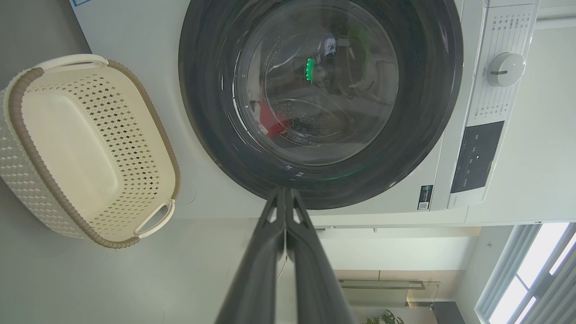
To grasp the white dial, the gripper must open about 0.06 m.
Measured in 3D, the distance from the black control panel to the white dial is 0.16 m.
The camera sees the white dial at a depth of 0.35 m.
